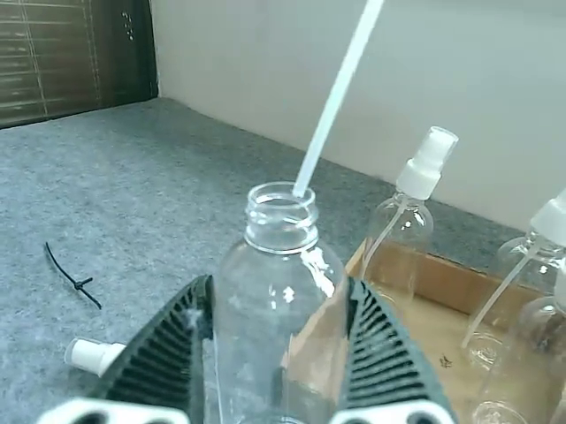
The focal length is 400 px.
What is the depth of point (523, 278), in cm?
23.3
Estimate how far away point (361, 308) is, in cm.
10.9
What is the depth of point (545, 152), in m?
0.392
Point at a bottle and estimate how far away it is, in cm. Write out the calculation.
Location: (400, 231)
Opposite edges: (377, 207), (433, 224)
Span in the image = sqrt((433 - 377)^2 + (224 - 207)^2) = 59 px
True span: about 3.8 cm
Distance = focal length * true span / span in the image = 400 * 3.8 / 59 = 25.8 cm
